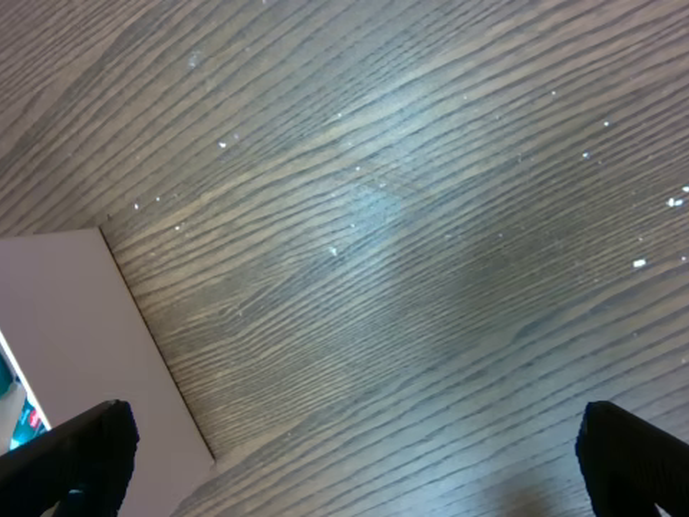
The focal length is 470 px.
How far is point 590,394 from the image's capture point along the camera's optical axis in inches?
10.96

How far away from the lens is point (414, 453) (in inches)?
12.04

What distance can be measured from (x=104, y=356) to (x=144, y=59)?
191 mm

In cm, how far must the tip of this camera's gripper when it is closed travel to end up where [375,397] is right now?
21.9

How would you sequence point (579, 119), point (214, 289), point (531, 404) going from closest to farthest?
point (579, 119) < point (531, 404) < point (214, 289)

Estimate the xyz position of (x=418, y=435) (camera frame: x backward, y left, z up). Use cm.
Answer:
(-30.4, -4.8, -11.6)

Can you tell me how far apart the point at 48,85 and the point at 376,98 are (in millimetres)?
228

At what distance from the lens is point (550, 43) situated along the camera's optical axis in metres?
0.255

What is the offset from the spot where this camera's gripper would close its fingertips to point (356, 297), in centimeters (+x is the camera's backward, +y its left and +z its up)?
(-20.3, -0.7, 0.9)

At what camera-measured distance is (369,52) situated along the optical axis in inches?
10.83

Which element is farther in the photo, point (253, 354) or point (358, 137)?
point (253, 354)

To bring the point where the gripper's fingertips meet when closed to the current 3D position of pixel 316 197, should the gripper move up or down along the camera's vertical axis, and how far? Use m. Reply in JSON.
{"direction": "up", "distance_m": 0.073}

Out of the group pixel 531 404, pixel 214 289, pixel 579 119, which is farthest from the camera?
pixel 214 289

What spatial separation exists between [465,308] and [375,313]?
5.6 centimetres

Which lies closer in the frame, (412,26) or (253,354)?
(412,26)

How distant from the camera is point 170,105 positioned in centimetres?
30.4

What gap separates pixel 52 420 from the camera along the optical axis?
235 millimetres

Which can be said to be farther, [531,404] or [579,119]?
[531,404]

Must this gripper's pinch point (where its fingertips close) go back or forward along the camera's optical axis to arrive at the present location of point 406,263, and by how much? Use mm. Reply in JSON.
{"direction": "forward", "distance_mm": 194}

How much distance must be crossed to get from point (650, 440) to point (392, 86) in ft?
0.795

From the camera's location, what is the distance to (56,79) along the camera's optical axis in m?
0.317

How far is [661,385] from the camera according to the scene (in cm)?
27.0

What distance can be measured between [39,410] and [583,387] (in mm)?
300

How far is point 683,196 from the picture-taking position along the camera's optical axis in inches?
9.97

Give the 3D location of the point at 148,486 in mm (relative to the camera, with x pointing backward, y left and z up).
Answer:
(-271, 114, -132)

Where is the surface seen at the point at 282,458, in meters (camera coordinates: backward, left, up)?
(-0.326, 0.044, -0.140)

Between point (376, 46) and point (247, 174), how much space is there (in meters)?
0.111
